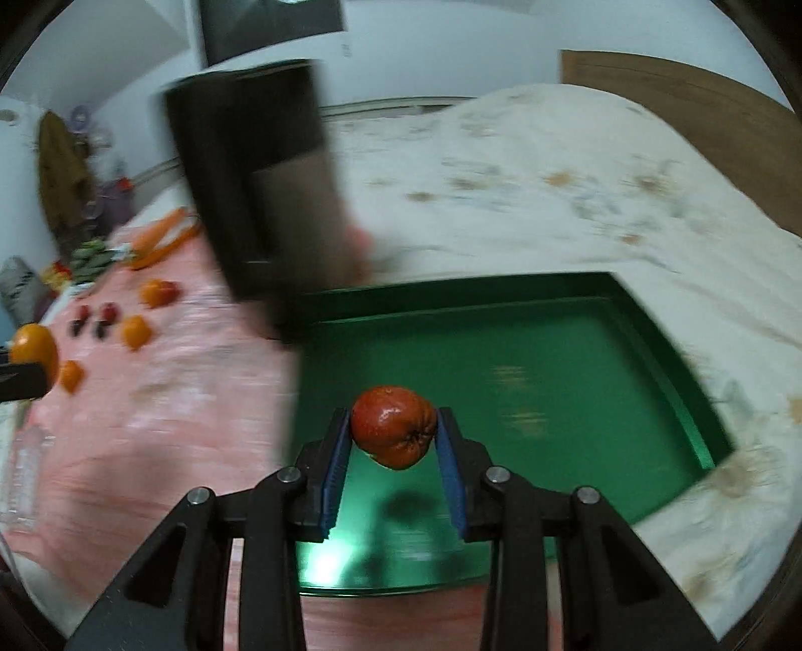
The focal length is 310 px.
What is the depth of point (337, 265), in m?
0.270
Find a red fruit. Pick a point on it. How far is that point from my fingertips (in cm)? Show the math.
Where the fingertips would meet: pixel (395, 420), depth ≈ 12.9 cm
Red fruit: pixel (394, 432), depth ≈ 10.0 cm
Forward = object depth - fingertip depth = 10.0 - 12.9 = -2.9 cm
Right of the fingertips ≈ -0.1 cm
Down from the fingertips ≈ -0.4 cm
Total distance = √(forward² + right² + down²) = √((-2.9)² + (-0.1)² + (-0.4)²) = 2.9 cm
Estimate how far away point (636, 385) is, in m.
0.189
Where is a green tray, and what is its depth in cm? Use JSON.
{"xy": [502, 351], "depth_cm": 22.9}
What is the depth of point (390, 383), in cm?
21.6
